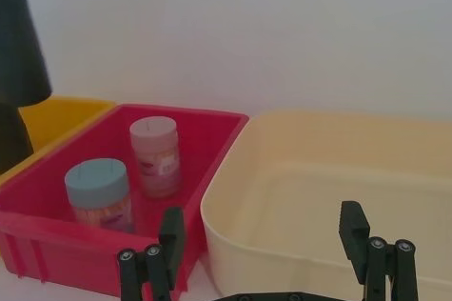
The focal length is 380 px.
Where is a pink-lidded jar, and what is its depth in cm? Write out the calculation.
Location: (154, 139)
Endpoints: (151, 116), (160, 198)
Apparent size = sqrt((160 - 151)^2 + (198 - 116)^2) = 82 px
True size ≈ 9.1 cm
Distance from the camera = focal length * true size / apparent size = 380 * 9.1 / 82 = 42.2 cm
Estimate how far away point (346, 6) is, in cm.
46.7
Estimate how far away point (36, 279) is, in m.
0.320
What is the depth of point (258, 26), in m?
0.500
